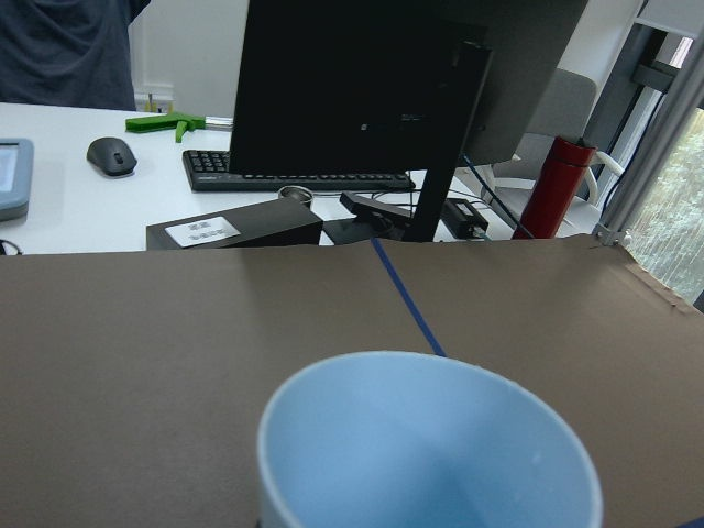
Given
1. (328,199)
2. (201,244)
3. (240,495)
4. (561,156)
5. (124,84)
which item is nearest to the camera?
(240,495)

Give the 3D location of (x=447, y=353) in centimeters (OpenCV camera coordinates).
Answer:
(9.2, 8.9, 49.4)

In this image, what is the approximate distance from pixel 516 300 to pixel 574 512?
1.530 ft

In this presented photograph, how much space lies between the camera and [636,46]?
83.40 inches

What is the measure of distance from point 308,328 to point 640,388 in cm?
33.8

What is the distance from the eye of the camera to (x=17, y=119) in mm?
959

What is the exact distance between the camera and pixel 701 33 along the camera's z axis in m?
0.618

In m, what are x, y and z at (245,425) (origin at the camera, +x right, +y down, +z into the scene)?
(-0.080, 0.123, 0.383)

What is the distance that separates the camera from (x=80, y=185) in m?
0.813

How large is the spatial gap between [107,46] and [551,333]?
125.0 cm

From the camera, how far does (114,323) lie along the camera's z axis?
1.450 ft

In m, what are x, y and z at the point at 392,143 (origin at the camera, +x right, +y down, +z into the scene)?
(0.058, -0.172, 0.735)

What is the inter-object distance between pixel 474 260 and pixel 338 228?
0.735ft

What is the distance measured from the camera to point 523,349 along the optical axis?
522 millimetres

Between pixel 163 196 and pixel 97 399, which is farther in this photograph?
pixel 163 196

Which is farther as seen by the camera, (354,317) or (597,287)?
(597,287)

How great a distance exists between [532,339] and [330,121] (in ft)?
1.210

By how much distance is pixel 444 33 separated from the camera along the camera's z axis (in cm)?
66.3

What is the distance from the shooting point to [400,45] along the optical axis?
645mm

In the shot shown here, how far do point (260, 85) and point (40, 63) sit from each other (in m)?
0.884

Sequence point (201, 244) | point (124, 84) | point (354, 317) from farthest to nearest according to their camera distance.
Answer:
1. point (124, 84)
2. point (201, 244)
3. point (354, 317)

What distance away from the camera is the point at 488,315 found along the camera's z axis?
56.0 centimetres

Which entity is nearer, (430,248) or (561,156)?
(430,248)
